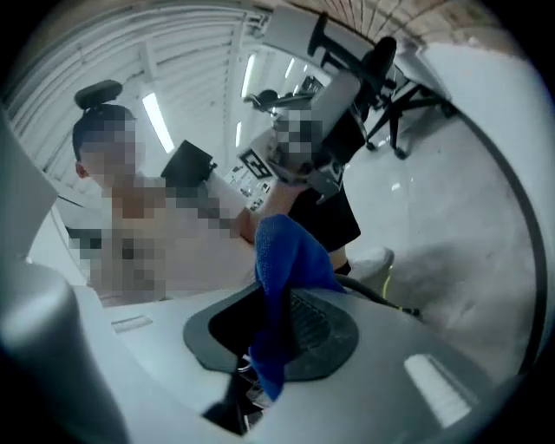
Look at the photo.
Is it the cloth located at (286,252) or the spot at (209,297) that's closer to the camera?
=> the spot at (209,297)
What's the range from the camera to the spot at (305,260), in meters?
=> approximately 0.104 meters
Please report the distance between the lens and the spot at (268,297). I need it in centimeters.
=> approximately 9.3 centimeters
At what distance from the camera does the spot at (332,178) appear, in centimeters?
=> approximately 18.0 centimeters
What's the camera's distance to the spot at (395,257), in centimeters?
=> approximately 39.1 centimeters
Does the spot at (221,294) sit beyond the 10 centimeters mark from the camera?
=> no
